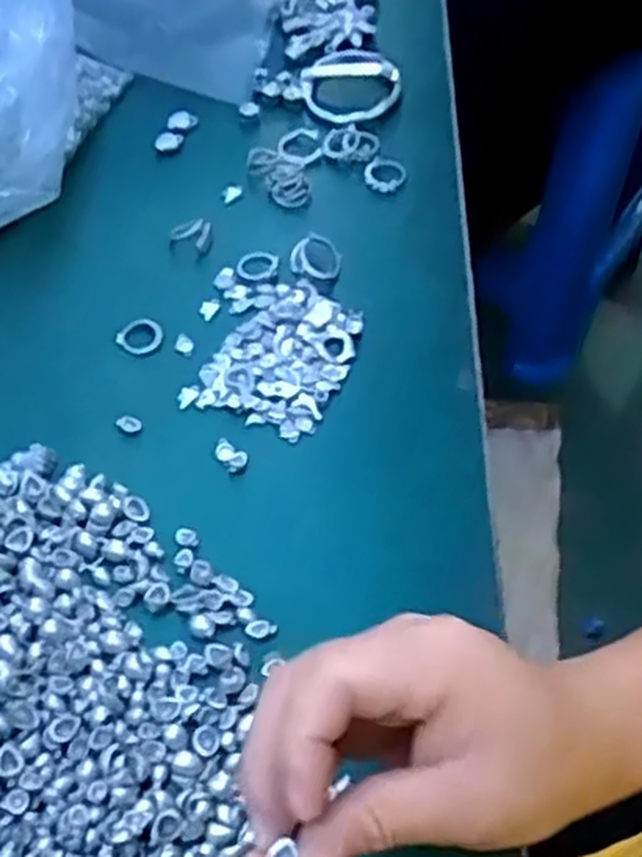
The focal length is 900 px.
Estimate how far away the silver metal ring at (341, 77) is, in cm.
54.2
